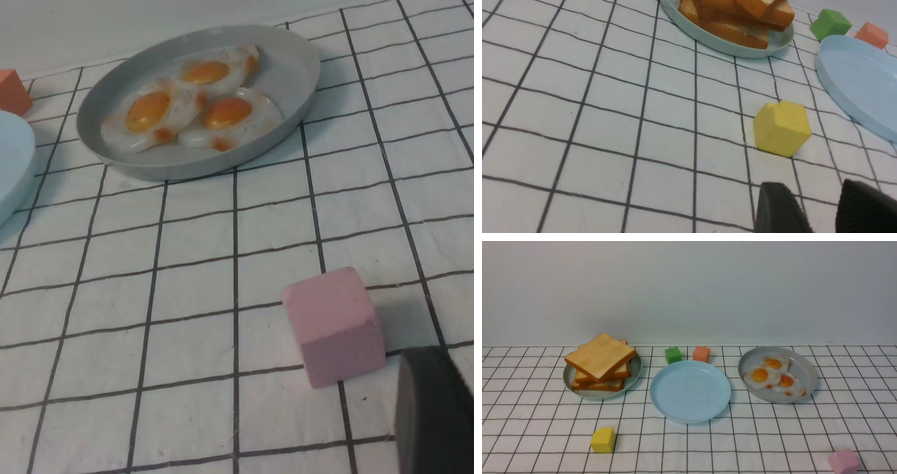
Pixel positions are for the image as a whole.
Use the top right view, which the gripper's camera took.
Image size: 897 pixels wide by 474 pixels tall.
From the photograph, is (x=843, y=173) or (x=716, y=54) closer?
(x=843, y=173)

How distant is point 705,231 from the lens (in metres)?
0.250

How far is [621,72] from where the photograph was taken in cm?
32.0

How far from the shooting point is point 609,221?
21.7 cm

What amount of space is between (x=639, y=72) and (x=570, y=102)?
86mm

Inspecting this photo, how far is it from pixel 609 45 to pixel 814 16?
0.376 meters

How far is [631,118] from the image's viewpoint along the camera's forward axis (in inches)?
11.33

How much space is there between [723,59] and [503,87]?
0.838 ft

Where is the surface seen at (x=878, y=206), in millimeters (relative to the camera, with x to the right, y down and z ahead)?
(54, 26, 101)

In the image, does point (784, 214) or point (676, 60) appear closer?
point (784, 214)

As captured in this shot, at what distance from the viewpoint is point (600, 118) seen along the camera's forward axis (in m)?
0.270

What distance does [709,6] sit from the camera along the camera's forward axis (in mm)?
375

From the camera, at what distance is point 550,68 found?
279 mm

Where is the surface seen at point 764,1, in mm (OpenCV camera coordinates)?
(75, -115, 352)

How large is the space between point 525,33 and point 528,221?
0.169 metres

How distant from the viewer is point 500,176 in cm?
20.1
